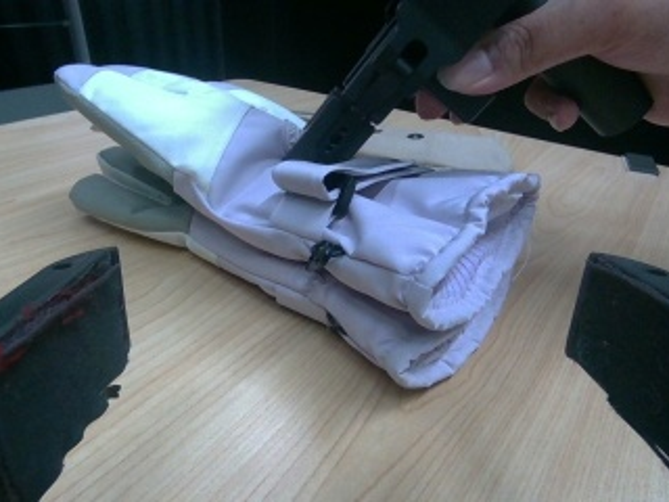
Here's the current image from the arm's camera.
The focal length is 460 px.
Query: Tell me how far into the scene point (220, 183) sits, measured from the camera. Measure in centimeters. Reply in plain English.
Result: 20.3 centimeters or so.
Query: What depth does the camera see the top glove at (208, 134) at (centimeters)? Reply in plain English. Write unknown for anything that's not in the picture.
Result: It's roughly 20.6 centimeters from the lens.
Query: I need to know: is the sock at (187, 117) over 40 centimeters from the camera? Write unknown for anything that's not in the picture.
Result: unknown
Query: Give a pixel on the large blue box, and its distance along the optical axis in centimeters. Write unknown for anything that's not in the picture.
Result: unknown
